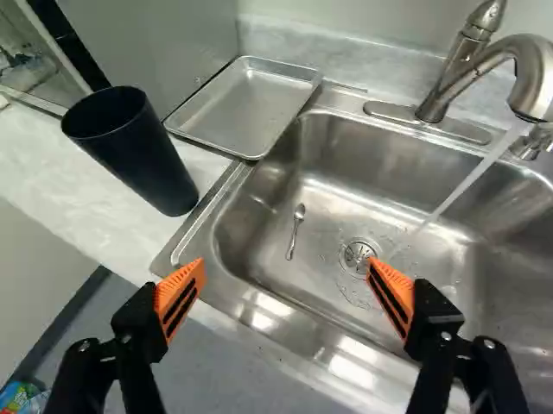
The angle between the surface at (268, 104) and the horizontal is 2°.
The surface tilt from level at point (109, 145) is 84°.
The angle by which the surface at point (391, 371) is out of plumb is 89°.
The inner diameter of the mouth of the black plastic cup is 8.1 cm.
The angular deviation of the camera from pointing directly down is 31°.
